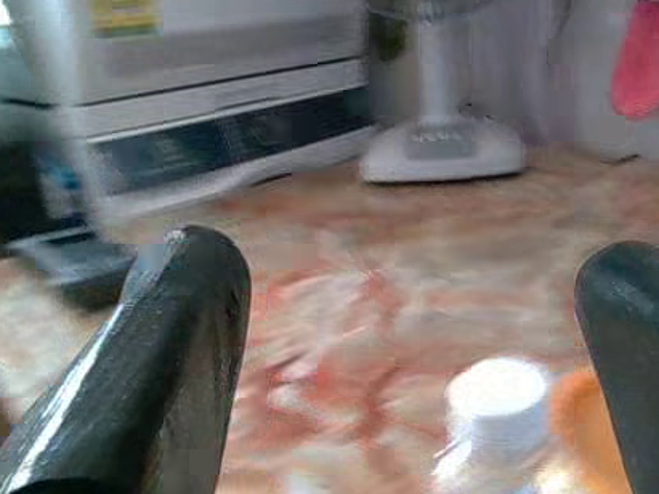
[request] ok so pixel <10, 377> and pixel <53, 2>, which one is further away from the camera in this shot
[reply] pixel <53, 2>
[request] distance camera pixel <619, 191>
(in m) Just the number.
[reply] 0.787
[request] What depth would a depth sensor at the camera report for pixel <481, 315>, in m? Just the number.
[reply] 0.528
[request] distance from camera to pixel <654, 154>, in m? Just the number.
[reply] 0.993
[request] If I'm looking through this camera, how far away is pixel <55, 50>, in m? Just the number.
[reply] 0.961
